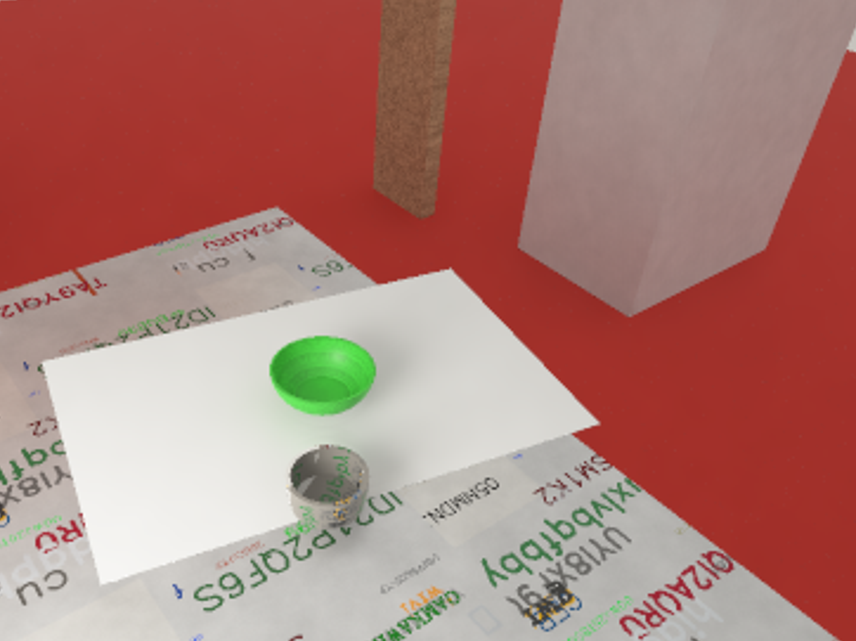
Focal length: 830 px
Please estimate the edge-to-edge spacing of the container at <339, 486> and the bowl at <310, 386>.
around 5.3 centimeters
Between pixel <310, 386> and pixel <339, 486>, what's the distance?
around 14.3 centimeters
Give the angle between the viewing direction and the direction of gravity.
around 54°
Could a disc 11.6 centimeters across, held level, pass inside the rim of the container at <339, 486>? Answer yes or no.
no
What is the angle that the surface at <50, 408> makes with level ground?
around 2°
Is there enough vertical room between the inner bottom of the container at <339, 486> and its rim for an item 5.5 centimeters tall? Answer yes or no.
no
